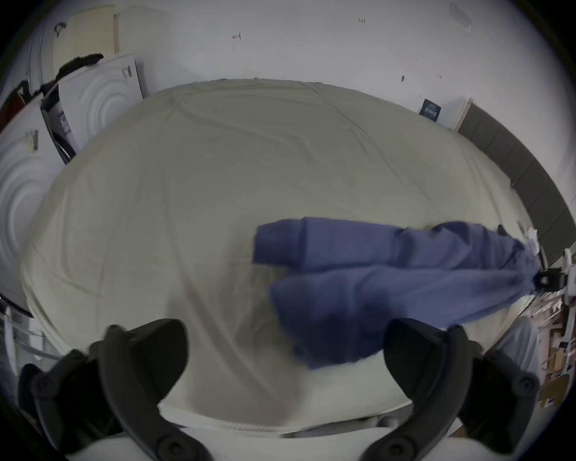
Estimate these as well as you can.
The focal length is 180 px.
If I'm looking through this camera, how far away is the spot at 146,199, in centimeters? about 18.9 cm
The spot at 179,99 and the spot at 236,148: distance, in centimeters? about 55.4 cm
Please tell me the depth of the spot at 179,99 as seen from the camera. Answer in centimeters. about 48.1 cm
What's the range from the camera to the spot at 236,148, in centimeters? about 25.1 cm
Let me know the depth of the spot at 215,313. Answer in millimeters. about 124 mm
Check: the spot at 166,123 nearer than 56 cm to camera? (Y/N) Y
